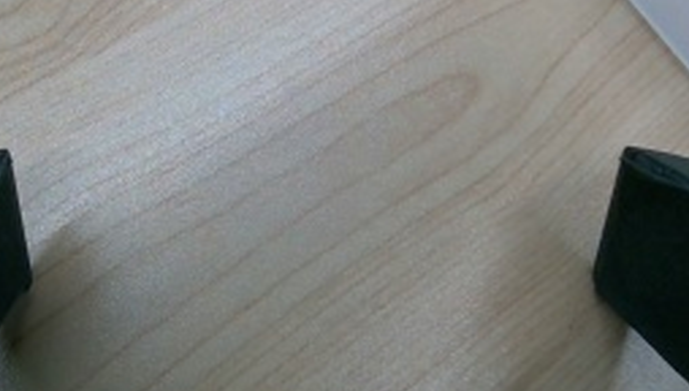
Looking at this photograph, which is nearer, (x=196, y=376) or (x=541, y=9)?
(x=196, y=376)

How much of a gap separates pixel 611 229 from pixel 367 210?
36 millimetres

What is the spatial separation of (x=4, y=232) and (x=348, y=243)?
0.171 ft

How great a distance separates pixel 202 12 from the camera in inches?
4.41

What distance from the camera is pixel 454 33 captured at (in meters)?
0.117

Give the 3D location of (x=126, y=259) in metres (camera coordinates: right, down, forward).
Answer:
(-0.036, 0.010, 0.093)

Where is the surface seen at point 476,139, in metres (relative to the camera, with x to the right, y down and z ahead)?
(0.023, -0.010, 0.109)

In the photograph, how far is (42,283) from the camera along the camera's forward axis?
0.293ft

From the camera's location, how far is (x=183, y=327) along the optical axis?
0.295 feet

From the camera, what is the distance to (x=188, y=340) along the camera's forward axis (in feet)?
0.293

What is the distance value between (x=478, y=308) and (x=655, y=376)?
2.8cm

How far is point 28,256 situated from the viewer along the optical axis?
0.287ft

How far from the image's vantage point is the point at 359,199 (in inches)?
4.00

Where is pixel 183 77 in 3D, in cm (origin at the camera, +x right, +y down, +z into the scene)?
(-3.0, -2.2, 10.6)

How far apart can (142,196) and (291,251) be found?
27 mm

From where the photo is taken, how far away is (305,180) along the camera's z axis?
0.102m

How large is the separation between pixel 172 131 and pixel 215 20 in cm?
2.5

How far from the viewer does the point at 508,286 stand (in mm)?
99

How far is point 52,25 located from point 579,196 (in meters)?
0.101

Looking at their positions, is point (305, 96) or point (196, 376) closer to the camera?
point (196, 376)

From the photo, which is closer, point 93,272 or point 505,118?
point 93,272
